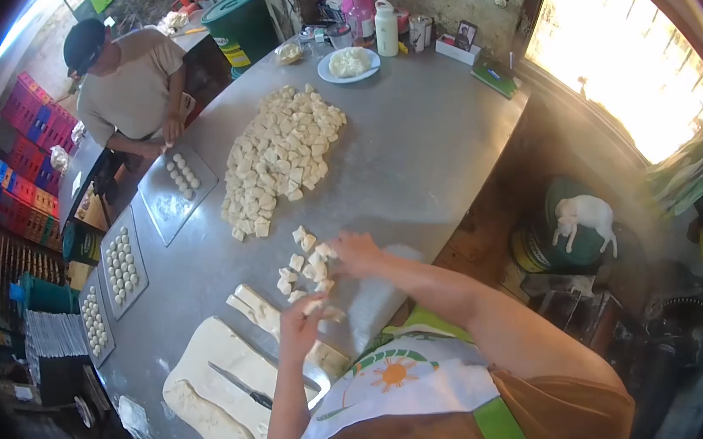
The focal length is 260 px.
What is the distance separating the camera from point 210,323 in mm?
644

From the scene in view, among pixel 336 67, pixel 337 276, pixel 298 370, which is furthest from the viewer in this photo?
pixel 336 67

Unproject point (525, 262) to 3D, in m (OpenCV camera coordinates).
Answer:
(0.950, 0.233, 1.171)

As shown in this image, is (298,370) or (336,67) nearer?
(298,370)

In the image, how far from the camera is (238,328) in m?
0.649

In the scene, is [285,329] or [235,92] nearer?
[285,329]

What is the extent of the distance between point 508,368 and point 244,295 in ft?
2.117

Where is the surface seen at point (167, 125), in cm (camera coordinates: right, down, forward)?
(-77.1, -39.5, 83.1)

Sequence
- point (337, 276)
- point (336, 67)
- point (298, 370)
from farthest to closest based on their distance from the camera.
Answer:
1. point (336, 67)
2. point (337, 276)
3. point (298, 370)

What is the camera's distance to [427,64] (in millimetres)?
910

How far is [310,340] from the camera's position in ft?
1.359

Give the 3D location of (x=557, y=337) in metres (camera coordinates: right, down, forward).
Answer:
(0.235, 0.134, 0.204)

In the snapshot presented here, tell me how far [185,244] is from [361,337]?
2.180 ft

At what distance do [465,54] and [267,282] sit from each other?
3.798 ft

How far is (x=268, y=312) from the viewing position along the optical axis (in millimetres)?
638

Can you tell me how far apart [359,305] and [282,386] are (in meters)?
0.313

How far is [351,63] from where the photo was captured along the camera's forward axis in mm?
895

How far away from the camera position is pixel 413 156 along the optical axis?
0.785m

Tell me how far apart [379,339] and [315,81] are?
0.944 m

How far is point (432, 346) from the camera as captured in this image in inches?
14.27

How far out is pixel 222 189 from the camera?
2.724 feet

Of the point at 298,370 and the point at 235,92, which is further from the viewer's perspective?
the point at 235,92

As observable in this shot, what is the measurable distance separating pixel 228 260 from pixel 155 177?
1.863 feet
